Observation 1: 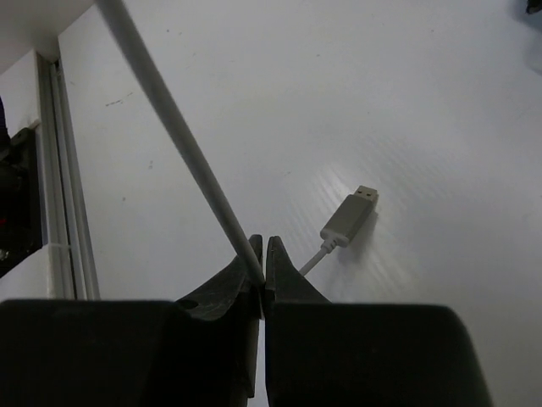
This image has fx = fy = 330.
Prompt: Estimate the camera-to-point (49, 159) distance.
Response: 15.7 inches

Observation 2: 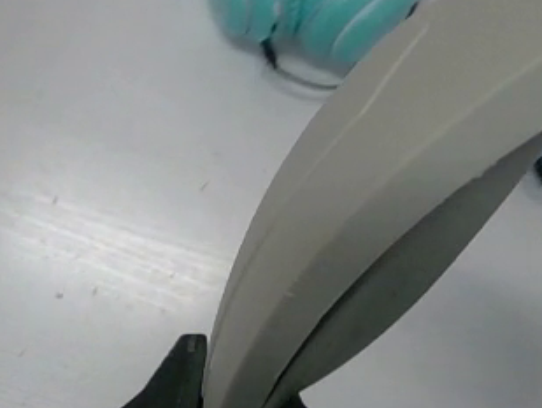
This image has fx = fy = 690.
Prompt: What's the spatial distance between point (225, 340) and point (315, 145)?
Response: 1.1 inches

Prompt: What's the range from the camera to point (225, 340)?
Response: 3.7 inches

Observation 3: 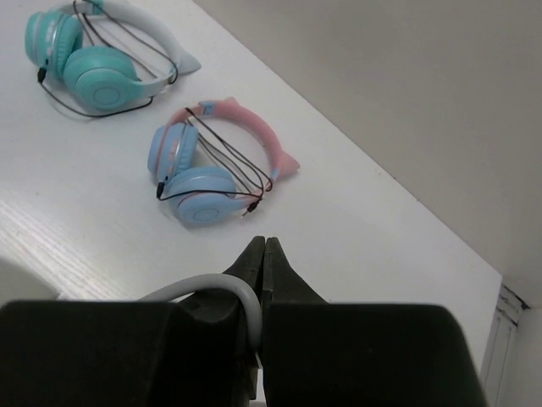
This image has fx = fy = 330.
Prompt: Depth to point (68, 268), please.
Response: 15.3 inches

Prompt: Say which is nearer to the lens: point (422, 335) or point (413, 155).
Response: point (422, 335)

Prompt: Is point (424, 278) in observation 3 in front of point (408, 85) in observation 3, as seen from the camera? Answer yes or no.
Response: no

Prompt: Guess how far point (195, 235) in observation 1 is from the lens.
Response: 10.2 inches

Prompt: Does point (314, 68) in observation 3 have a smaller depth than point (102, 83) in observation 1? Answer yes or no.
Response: no

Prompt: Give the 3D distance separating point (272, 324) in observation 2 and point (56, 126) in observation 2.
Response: 18.3 inches

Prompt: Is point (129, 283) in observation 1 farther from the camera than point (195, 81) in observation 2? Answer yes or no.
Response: no

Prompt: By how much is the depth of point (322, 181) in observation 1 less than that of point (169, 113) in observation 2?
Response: 11.6 inches

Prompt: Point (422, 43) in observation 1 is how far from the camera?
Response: 9.5 inches

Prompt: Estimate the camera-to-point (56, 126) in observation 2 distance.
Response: 20.3 inches

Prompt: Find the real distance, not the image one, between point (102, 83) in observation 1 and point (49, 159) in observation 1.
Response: 4.5 inches

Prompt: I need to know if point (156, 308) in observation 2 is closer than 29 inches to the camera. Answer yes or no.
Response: yes

